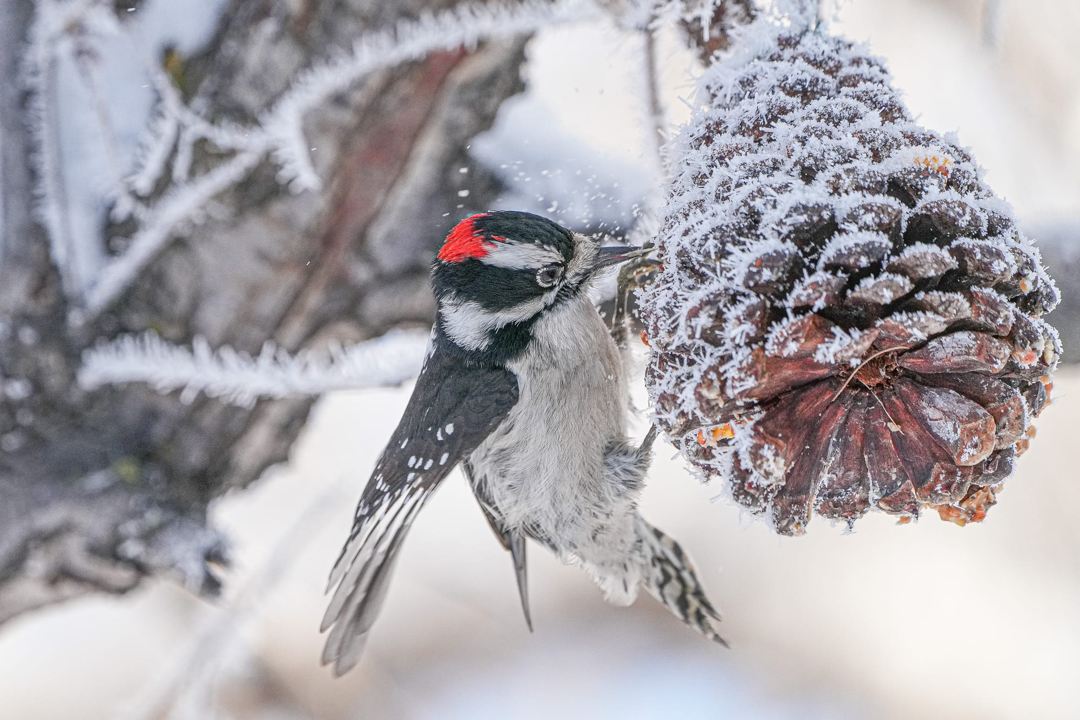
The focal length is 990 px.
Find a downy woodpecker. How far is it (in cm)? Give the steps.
Location: (516, 429)
Endpoints: (526, 620), (532, 215)
Size in the image = √((532 − 526)² + (620 − 215)²) = 405 px
Real size ≈ 11.5 cm
Depth = focal length × real size ÷ size in the image = 990 × 11.5 ÷ 405 = 28.1 cm
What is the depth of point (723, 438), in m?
0.187
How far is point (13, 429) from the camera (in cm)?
32.3
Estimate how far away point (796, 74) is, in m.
0.194
